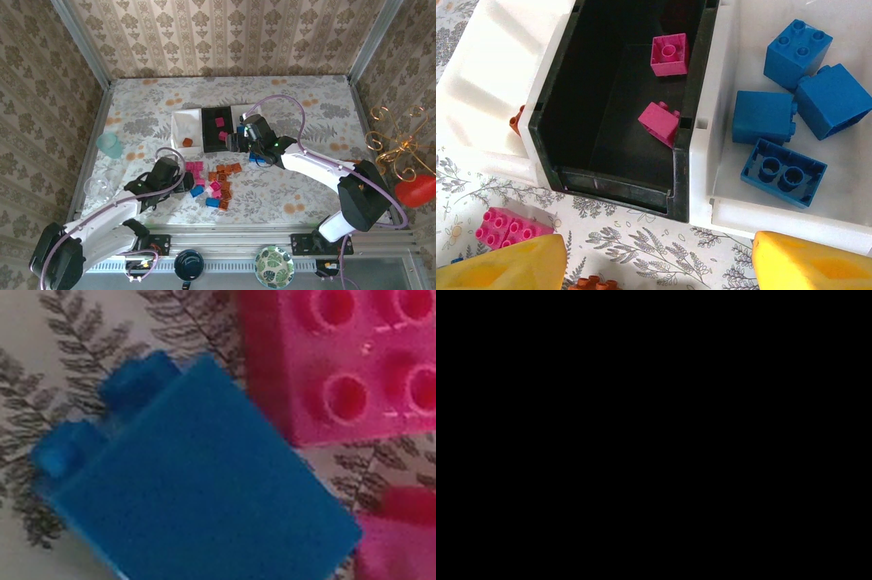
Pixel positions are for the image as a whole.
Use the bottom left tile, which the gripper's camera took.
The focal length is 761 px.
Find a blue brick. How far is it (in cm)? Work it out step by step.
Location: (191, 511)
Opposite edges: (120, 578), (273, 427)
Apparent size = sqrt((273 - 120)^2 + (578 - 427)^2) = 215 px
Physical size ≈ 3.2 cm
Depth = focal length * physical size / apparent size = 761 * 3.2 / 215 = 11.3 cm
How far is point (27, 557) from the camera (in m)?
0.133
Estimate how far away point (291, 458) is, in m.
0.116
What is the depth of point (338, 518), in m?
0.117
